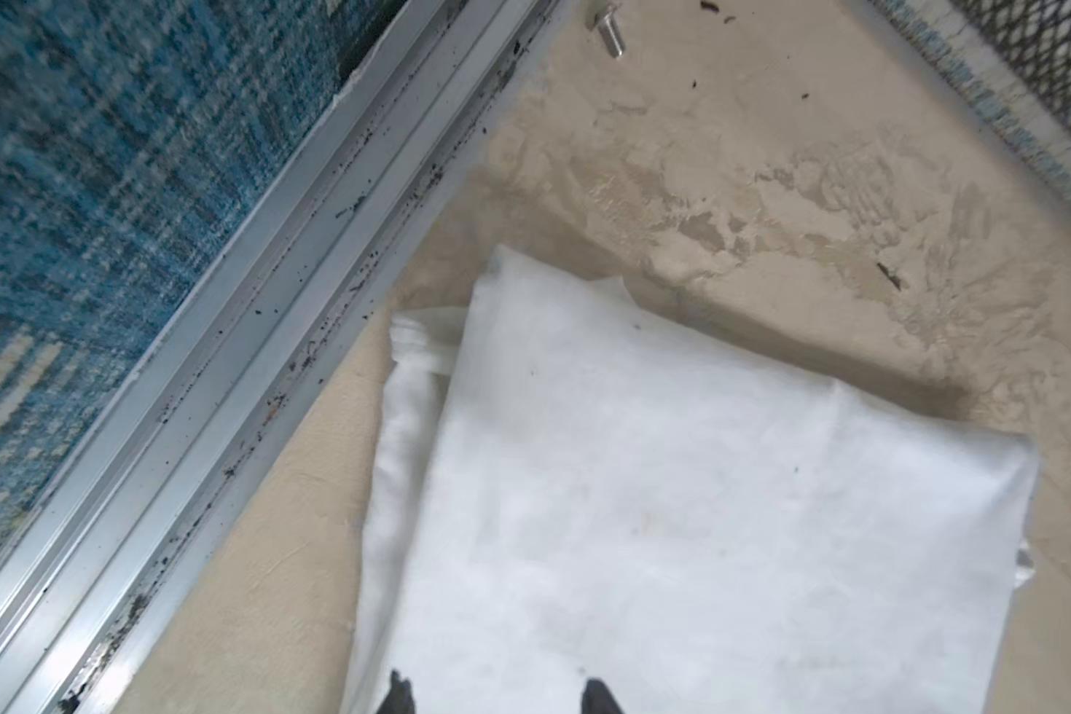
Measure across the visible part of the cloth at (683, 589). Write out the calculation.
Physical size: about 24.2 cm
Endpoints: (364, 547), (1001, 631)
Size in the image = sqrt((1001 - 364)^2 + (631 - 547)^2) = 643 px
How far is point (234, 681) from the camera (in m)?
0.161
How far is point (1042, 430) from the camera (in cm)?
22.1
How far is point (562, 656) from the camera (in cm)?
16.0
